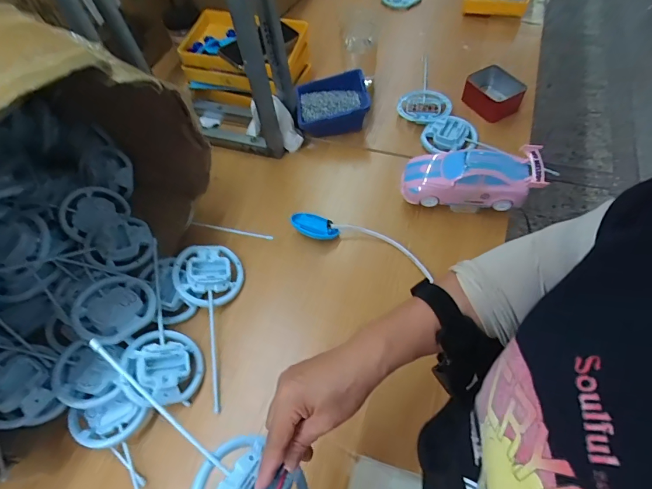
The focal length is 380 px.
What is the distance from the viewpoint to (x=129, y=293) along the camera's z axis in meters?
0.553

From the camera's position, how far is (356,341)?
350mm

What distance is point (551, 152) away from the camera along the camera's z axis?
5.154 ft

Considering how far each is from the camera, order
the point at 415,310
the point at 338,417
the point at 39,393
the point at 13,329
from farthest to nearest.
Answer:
the point at 13,329 > the point at 39,393 > the point at 415,310 > the point at 338,417

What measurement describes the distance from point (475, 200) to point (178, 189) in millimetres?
492

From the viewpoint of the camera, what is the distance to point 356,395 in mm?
320

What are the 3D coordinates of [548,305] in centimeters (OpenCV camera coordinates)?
(11.8, 3.2, 20.3)

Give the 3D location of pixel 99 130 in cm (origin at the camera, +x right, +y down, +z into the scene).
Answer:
(-39.2, -19.8, 66.4)

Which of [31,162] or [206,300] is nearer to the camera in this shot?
[206,300]

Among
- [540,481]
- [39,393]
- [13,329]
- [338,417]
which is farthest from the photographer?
[13,329]

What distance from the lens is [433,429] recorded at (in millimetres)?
381

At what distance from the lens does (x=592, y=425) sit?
0.533ft

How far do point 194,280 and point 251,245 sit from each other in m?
0.121

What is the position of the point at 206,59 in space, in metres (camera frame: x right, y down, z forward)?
(-0.228, -0.353, 0.731)

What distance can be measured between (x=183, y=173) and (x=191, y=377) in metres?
0.326

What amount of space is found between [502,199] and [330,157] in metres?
0.329

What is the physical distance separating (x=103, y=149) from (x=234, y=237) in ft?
0.909

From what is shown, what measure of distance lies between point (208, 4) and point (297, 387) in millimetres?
784

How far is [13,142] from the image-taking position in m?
0.627

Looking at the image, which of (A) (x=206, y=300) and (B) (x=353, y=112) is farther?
(B) (x=353, y=112)

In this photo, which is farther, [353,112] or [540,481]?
[353,112]

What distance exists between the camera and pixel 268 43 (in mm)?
604

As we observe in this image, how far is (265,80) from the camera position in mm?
626
